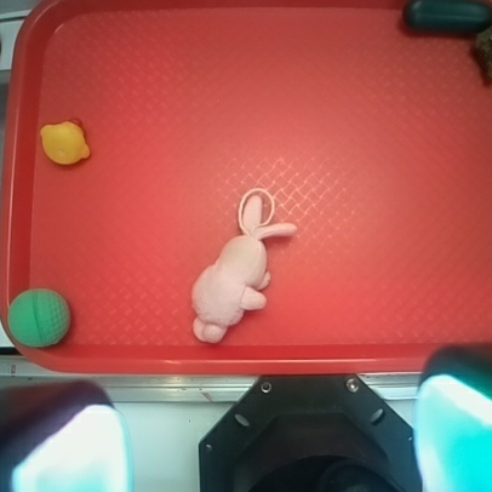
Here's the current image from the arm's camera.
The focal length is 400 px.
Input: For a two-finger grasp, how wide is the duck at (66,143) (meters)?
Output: Around 0.033 meters across.
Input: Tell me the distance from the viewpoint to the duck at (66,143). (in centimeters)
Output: Estimated at 29.7 centimeters.
